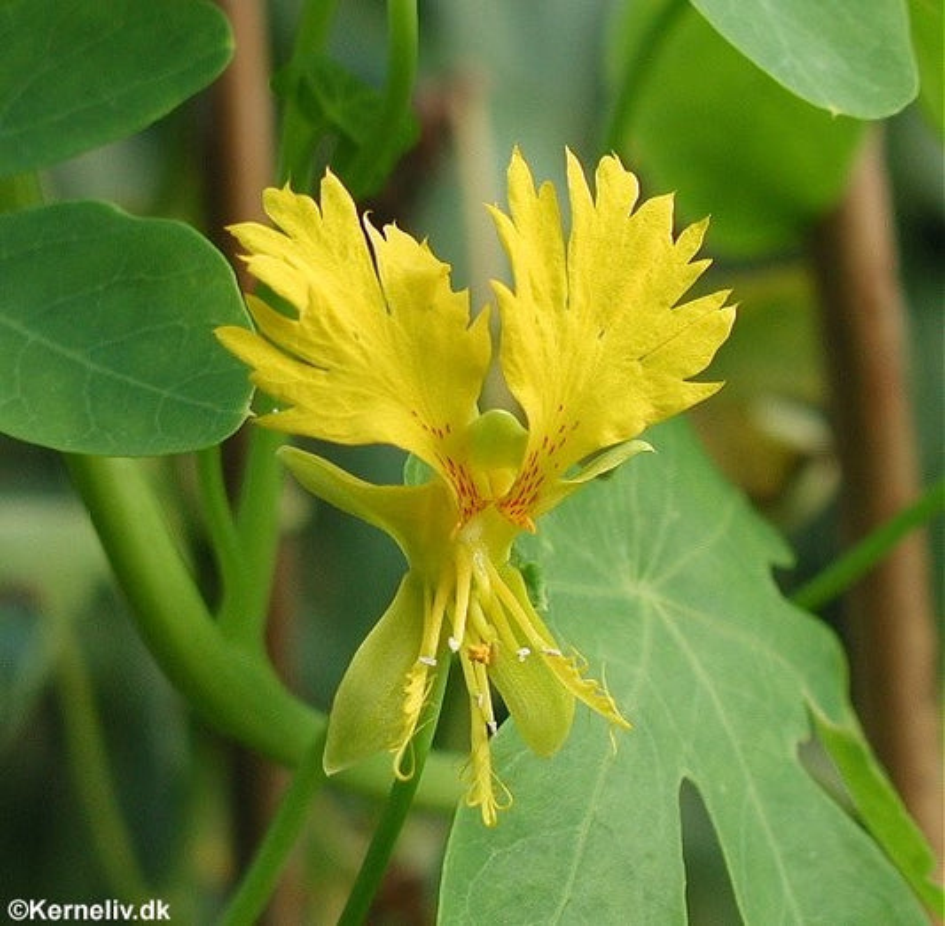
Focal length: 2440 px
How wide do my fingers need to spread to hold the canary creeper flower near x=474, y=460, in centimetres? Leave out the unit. 2.2
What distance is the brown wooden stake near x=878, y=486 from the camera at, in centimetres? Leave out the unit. 20.1
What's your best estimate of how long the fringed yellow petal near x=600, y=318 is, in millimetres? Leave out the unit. 18
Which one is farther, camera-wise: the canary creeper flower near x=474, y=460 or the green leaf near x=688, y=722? green leaf
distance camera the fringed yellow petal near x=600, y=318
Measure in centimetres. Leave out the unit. 12.3
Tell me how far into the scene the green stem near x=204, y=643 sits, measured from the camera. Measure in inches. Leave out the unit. 5.8
